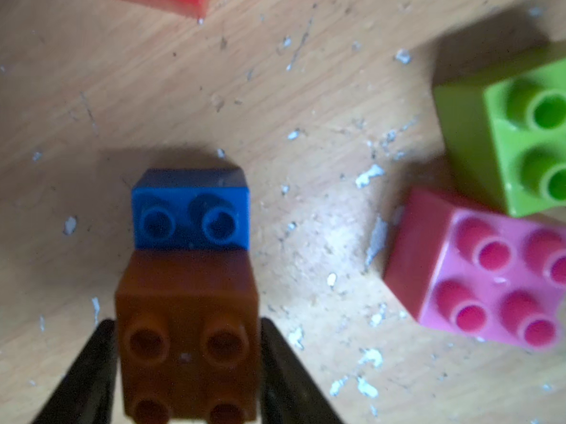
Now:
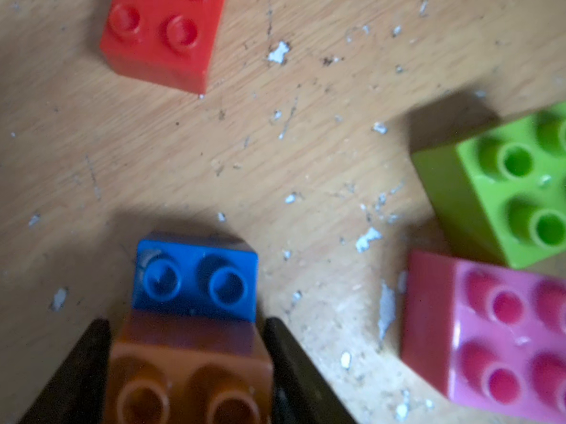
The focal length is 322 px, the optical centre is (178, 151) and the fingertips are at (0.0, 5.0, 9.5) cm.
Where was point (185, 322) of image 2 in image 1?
[182, 258]
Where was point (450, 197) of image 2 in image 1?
[464, 140]
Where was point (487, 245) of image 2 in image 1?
[492, 191]
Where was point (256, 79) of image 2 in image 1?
out of view
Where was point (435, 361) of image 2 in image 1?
[413, 290]
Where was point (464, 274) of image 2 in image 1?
[459, 222]
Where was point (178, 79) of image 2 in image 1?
[172, 4]
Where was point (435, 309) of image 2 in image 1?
[424, 247]
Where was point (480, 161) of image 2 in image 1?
[507, 108]
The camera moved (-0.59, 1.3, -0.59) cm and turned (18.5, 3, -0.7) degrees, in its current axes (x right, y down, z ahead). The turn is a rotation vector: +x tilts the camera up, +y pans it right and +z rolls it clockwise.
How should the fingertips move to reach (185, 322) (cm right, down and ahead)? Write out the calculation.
In image 1: (182, 258)
Lens distortion: small
Corrected for the turn = (182, 258) rotated by (-18.5, -3, 0.7) degrees = (162, 393)
Disparity in y = 393 - 322 = 71 px
Pixels from centre = 393 - 151 = 242 px
Depth = (focal length * move down - pixels from centre * move ahead) / disparity = (322 * 1.3 - 242 * (-0.59)) / 71 = (418.6 - (-142.78)) / 71 = 561.38 / 71 = 7.9 cm
Right of the camera ≈ 0.2 cm
Down from the camera ≈ 3.9 cm
Offset = (right, down, depth) - fingertips = (0.2, 3.9, 7.9) - (0.0, 5.0, 9.5) = (0.2, -1.1, -1.6) cm
Between the fingers? maybe
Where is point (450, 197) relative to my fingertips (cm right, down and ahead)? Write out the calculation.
In image 1: (464, 140)
Lens distortion: small
Corrected for the turn = (464, 140) rotated by (-18.5, -3, 0.7) degrees = (446, 248)
Disparity in y = 248 - 197 = 51 px
Pixels from centre = 248 - 151 = 97 px
Depth = (focal length * move down - pixels from centre * move ahead) / disparity = (322 * 1.3 - 97 * (-0.59)) / 51 = (418.6 - (-57.23)) / 51 = 475.83 / 51 = 9.3 cm
Right of the camera = (x - centre x) * depth / focal length = (450 - 178) * 9.3 / 322 = 7.9 cm
Down from the camera = (y - centre y) * depth / focal length = (197 - 151) * 9.3 / 322 = 1.3 cm
Offset = (right, down, depth) - fingertips = (7.9, 1.3, 9.3) - (0.0, 5.0, 9.5) = (7.9, -3.7, -0.2) cm
Between the fingers? no
